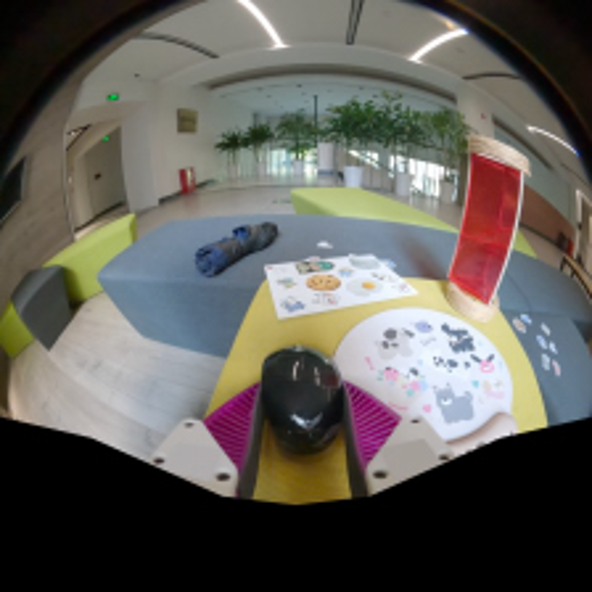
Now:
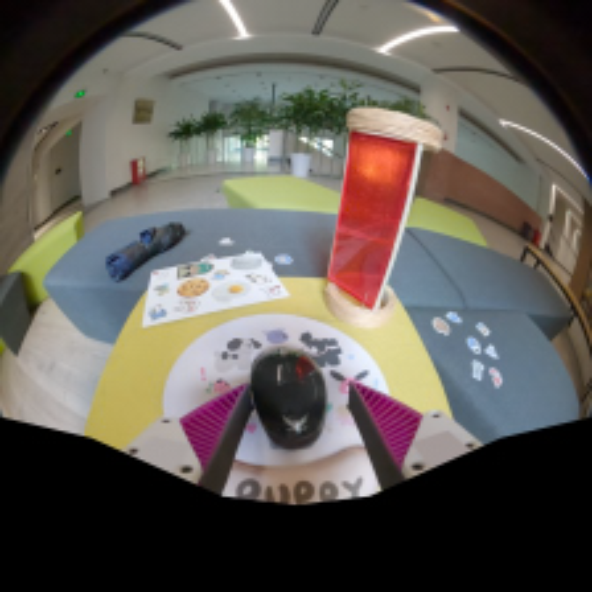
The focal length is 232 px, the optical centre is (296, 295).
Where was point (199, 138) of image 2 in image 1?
[247, 150]
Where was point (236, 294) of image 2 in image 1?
[371, 290]
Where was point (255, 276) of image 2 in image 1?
[380, 275]
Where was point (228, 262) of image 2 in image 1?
[347, 262]
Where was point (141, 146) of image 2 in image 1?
[188, 156]
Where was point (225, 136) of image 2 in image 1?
[273, 148]
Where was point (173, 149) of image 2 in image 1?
[221, 160]
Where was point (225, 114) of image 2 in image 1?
[271, 127]
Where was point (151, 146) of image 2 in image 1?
[199, 156]
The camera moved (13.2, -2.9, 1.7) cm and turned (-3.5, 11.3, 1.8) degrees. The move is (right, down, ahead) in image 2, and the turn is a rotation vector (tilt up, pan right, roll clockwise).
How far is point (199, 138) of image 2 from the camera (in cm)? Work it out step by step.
In image 1: (247, 150)
Lens distortion: too large to triangulate
Depth by eye ≈ 468.4 cm
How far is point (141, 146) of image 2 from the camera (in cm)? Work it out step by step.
In image 1: (188, 156)
Lens distortion: too large to triangulate
Depth by eye ≈ 358.8 cm
